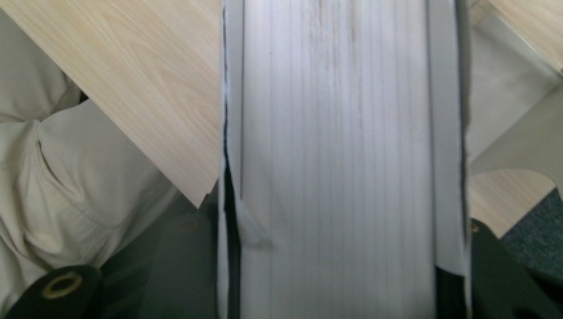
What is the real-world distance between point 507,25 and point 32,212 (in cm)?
55.6

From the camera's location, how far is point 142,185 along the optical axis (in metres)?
0.377

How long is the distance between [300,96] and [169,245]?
0.046m

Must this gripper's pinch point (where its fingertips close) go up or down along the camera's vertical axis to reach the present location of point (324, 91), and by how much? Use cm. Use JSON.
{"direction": "up", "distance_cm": 2.4}

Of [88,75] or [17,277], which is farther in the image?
[17,277]

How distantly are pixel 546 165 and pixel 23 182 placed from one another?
0.532 metres

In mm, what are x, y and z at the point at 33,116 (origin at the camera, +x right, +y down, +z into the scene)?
(-359, -64, 416)

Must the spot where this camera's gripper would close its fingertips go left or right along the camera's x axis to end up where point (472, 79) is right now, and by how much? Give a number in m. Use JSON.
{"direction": "right", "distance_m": 0.163}

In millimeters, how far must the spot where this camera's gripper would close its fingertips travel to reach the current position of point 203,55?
216

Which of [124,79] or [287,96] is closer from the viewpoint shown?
[287,96]

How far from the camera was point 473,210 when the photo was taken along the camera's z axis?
261 mm

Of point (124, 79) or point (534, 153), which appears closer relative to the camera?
point (534, 153)

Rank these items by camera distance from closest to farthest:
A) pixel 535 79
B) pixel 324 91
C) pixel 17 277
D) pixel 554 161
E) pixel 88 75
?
pixel 324 91
pixel 554 161
pixel 535 79
pixel 88 75
pixel 17 277

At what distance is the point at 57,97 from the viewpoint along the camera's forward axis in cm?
43.3

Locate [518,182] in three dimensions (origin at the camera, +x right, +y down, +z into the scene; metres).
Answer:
(0.214, 0.020, 0.256)

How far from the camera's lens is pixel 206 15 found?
0.913 feet

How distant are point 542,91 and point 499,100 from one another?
3.6 cm

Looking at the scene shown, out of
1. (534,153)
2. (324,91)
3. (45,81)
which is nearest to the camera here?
(324,91)

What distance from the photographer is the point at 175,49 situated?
281 millimetres

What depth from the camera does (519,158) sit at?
0.215 meters

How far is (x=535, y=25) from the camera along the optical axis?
0.253 metres

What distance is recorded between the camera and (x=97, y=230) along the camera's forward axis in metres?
0.387

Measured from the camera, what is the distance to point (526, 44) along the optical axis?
0.831ft

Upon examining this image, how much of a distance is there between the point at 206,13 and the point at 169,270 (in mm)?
277

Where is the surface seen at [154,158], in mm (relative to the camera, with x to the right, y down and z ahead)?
(-124, -1, 284)

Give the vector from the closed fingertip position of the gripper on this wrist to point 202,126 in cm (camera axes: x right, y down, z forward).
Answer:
(-8.4, -4.0, 16.7)

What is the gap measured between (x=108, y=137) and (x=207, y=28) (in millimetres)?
201
